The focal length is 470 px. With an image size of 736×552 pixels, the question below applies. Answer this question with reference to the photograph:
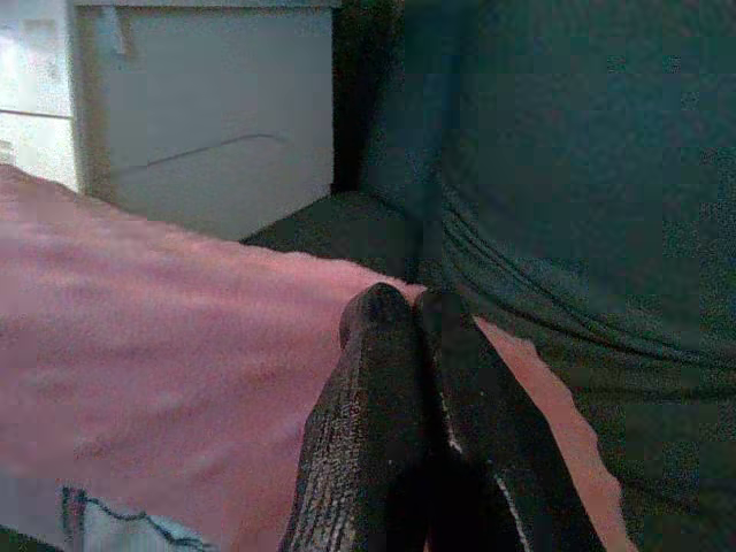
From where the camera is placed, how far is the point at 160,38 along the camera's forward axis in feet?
1.376

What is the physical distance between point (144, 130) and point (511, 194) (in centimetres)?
38.7

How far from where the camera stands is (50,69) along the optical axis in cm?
36.6

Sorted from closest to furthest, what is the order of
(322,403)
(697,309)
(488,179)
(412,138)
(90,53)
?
(322,403)
(90,53)
(697,309)
(488,179)
(412,138)

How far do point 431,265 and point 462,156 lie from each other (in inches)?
5.71

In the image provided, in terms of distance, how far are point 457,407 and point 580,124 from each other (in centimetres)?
49.0

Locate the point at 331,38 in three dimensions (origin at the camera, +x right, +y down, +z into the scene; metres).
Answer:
(-0.049, -0.314, 0.630)

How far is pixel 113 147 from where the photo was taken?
16.08 inches

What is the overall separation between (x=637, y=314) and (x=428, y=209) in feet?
0.984

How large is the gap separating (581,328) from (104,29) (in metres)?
0.526

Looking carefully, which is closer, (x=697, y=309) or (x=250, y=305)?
(x=250, y=305)

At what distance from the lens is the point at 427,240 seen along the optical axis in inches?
25.67

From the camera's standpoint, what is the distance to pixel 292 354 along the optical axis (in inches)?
4.06

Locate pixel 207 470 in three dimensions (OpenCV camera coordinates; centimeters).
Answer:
(-3.4, 4.2, 9.8)

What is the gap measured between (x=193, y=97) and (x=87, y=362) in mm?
420

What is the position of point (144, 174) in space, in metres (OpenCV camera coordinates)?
(-0.212, -0.092, 0.443)

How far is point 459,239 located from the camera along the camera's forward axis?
1.948ft

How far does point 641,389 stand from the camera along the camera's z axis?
0.481 meters

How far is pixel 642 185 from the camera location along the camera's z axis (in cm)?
45.3

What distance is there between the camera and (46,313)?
0.376 ft

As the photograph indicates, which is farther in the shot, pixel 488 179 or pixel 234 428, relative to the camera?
pixel 488 179

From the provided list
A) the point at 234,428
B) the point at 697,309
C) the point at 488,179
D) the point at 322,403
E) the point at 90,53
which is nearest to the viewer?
the point at 322,403

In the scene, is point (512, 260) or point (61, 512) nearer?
point (61, 512)
